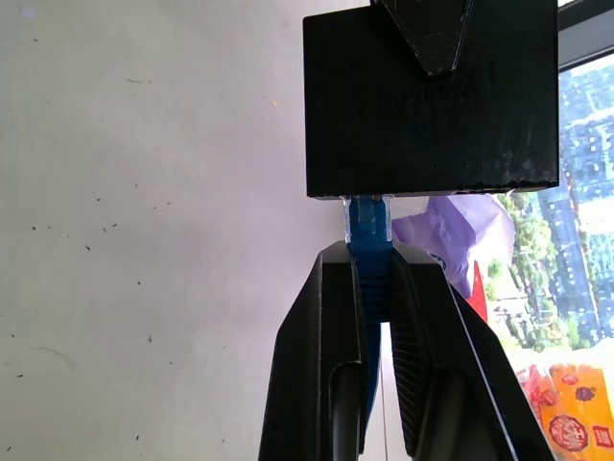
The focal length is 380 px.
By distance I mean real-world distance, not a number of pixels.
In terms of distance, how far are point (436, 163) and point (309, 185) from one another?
28mm

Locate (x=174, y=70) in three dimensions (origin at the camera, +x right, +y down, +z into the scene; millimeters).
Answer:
(-76, -94, 223)

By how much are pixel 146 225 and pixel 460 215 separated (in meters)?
0.28

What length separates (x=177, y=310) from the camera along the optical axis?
19.2 centimetres

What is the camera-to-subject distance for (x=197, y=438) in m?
0.18

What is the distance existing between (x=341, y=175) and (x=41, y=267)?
4.97 inches

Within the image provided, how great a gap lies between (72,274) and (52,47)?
9.9cm

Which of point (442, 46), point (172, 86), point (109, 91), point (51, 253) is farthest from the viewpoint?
point (172, 86)

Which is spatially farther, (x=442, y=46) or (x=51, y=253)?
(x=51, y=253)

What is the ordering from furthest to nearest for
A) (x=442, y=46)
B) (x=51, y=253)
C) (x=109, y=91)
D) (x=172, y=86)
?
(x=172, y=86), (x=109, y=91), (x=51, y=253), (x=442, y=46)

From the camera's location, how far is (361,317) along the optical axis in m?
0.07

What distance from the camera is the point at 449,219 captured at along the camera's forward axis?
0.35m

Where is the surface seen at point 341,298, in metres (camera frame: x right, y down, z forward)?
(0.007, 0.013, 0.072)

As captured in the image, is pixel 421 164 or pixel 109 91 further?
pixel 109 91

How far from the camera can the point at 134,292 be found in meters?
0.17

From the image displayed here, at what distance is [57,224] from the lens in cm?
15.1

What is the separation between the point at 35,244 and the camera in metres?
0.14

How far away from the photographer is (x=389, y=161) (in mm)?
81

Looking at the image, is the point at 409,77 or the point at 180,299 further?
the point at 180,299

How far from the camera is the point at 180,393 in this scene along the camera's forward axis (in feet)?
0.60

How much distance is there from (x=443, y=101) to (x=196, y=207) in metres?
0.17

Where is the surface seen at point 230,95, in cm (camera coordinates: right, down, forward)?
(-5.0, -9.4, 26.5)

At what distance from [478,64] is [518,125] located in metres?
0.01
